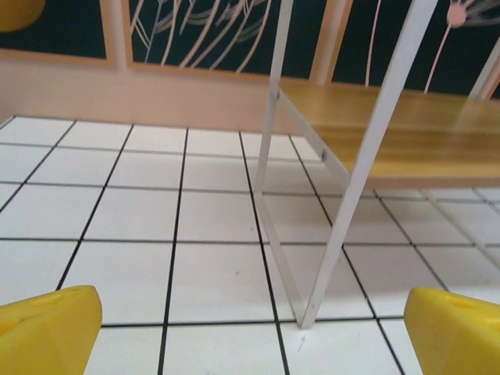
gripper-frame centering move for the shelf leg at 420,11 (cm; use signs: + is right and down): +7.7, -8.3
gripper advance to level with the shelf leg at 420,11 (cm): 9.4
